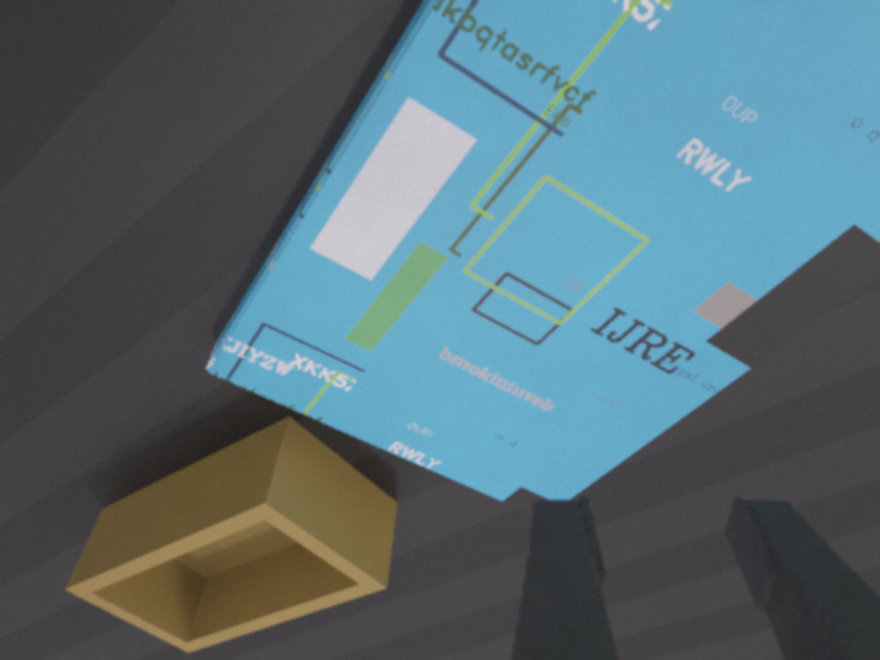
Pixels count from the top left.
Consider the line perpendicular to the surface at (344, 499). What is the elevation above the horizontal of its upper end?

0 degrees

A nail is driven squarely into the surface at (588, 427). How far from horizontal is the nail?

90 degrees

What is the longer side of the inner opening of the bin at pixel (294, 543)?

8.9 cm

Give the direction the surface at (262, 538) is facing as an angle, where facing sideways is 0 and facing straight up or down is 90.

90 degrees

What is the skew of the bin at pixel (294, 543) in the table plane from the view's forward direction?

50 degrees

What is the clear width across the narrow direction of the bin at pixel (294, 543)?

4.4 cm

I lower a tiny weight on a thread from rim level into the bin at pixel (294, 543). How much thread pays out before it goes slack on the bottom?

2.7 cm

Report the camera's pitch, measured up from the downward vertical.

43 degrees

